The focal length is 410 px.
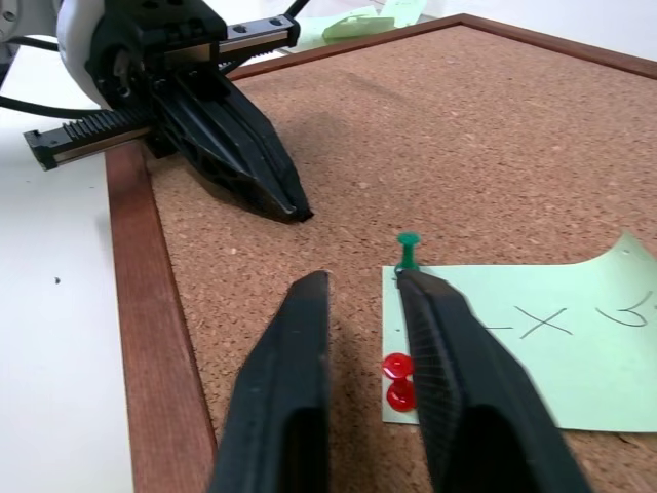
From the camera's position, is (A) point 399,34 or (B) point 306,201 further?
(A) point 399,34

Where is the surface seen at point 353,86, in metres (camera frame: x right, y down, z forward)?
(0.018, -0.096, 0.242)

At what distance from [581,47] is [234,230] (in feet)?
0.821

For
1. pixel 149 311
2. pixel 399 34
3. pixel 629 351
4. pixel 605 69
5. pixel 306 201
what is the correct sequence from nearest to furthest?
pixel 629 351
pixel 149 311
pixel 306 201
pixel 605 69
pixel 399 34

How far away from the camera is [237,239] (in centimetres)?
14.5

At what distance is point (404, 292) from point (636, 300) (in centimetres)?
6.8

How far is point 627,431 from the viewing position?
0.283 feet

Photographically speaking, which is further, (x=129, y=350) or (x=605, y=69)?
(x=605, y=69)

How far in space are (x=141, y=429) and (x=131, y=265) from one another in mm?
61

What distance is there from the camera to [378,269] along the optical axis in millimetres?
129

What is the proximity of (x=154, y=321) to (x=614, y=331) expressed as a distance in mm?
125

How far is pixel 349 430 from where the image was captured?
0.302ft

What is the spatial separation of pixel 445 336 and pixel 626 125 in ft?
0.561

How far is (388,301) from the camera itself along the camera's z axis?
11.8 centimetres

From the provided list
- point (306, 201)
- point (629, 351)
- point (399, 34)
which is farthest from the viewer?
point (399, 34)

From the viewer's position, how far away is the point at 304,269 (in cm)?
13.2

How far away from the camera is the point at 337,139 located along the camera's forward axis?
19.5cm

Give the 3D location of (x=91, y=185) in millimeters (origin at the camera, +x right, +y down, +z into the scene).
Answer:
(-120, -32, 209)

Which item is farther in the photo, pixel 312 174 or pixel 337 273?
pixel 312 174

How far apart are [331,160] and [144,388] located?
0.388 feet

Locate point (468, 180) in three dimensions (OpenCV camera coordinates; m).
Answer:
(0.057, -0.026, 0.160)

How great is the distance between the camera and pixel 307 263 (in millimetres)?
134

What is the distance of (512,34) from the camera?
0.284m
